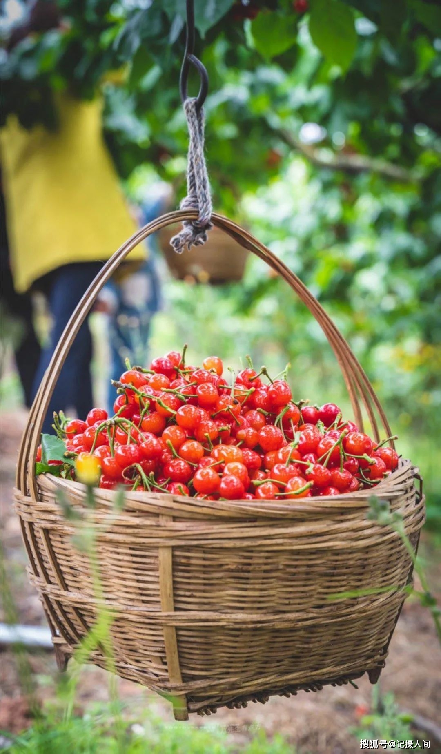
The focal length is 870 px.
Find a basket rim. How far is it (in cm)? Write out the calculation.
Pixel: (240, 507)
Edges: (17, 498), (418, 476)
Size in the image = √((418 − 17)² + (498 − 476)²) = 402 px
Real size ≈ 24.8 cm
Depth = focal length × real size ÷ size in the image = 870 × 24.8 ÷ 402 = 53.7 cm
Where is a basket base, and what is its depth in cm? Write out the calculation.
Pixel: (279, 692)
Edges: (188, 710), (380, 672)
Size in the image = √((380 − 188)² + (710 − 672)²) = 196 px
Real size ≈ 13.1 cm
Depth = focal length × real size ÷ size in the image = 870 × 13.1 ÷ 196 = 58.1 cm
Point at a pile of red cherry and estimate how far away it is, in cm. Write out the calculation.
Pixel: (223, 436)
Edges: (66, 421), (395, 458)
Size in the image = √((395 − 66)² + (458 − 421)²) = 331 px
Real size ≈ 24.1 cm
Depth = focal length × real size ÷ size in the image = 870 × 24.1 ÷ 331 = 63.3 cm
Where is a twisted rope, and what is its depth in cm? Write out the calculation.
Pixel: (194, 184)
Edges: (190, 247), (194, 98)
Size in the image = √((194 − 190)² + (247 − 98)²) = 149 px
Real size ≈ 11.3 cm
Depth = focal length × real size ÷ size in the image = 870 × 11.3 ÷ 149 = 66.0 cm
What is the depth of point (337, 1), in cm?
79.7
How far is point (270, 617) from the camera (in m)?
0.545
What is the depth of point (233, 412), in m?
0.651
